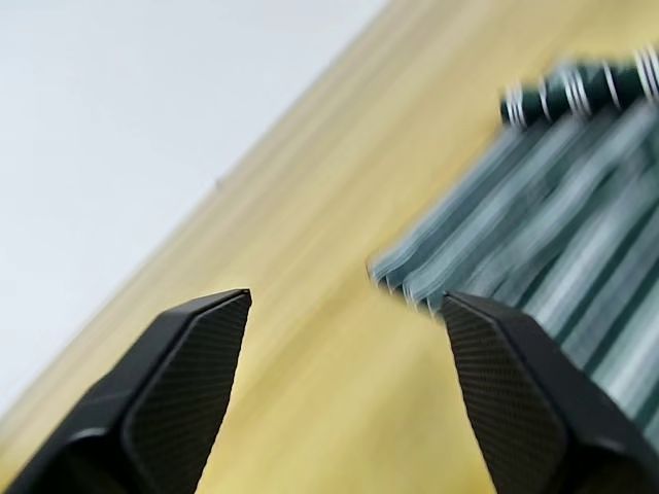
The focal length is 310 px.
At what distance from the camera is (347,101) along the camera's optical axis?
0.47 meters

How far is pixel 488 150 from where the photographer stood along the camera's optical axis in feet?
0.77

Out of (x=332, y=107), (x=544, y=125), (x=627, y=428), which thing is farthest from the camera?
(x=332, y=107)

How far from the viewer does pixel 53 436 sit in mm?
45

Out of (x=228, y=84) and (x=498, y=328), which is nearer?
(x=498, y=328)

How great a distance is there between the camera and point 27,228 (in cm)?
52.3

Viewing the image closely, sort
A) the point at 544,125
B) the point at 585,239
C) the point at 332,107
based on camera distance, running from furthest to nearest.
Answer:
1. the point at 332,107
2. the point at 544,125
3. the point at 585,239

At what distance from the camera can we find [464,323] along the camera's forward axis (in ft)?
0.27

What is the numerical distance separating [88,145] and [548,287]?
671mm

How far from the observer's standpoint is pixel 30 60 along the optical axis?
1.454ft

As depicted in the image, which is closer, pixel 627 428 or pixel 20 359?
pixel 627 428

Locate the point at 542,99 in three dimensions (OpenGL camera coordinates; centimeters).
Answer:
(15.1, 12.2, -22.6)

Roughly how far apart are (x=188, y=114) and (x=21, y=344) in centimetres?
53.5

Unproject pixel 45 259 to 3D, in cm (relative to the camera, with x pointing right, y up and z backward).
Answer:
(-51.3, 1.4, -55.3)

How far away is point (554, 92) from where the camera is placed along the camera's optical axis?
0.22m

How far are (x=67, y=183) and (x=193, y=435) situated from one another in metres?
0.65

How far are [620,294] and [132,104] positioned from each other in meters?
0.68

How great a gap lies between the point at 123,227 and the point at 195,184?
158mm

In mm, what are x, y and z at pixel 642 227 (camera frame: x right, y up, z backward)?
(146, 19, -146)

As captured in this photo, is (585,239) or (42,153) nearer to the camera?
(585,239)

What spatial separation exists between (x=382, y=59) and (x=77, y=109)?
1.610ft

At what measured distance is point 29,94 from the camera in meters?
0.46

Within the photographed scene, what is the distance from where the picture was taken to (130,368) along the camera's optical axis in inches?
2.22
